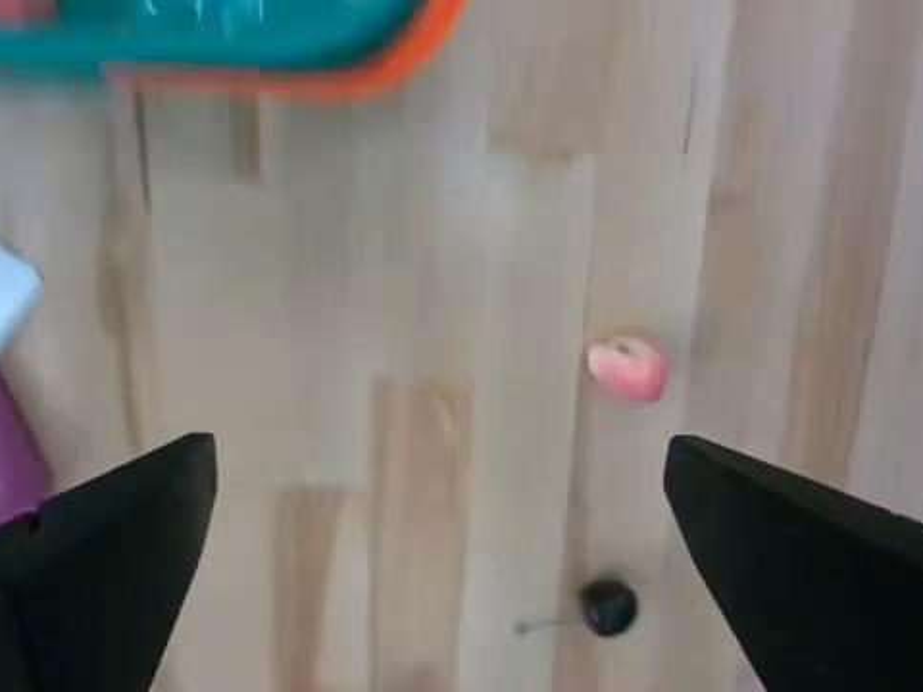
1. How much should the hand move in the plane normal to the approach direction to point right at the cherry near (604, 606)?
8.6 cm right and 14.5 cm down
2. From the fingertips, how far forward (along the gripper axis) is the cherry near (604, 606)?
12.5 cm
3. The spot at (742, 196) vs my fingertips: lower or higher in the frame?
higher
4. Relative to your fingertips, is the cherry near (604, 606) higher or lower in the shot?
lower
